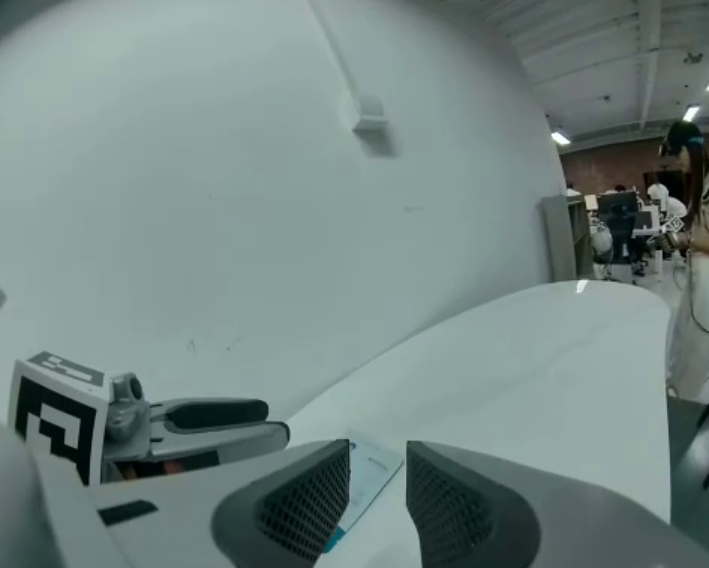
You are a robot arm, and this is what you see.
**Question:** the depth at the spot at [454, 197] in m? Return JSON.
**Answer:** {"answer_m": 0.675}

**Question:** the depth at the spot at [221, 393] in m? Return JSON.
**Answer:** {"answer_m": 0.371}

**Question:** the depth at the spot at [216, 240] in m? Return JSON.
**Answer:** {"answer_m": 0.391}

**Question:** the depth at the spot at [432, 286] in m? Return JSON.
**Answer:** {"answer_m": 0.616}

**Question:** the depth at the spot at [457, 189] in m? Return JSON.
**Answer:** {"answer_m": 0.685}

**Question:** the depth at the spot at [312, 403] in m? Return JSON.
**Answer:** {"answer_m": 0.418}

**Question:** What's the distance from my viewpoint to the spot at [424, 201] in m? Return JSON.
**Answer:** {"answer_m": 0.614}

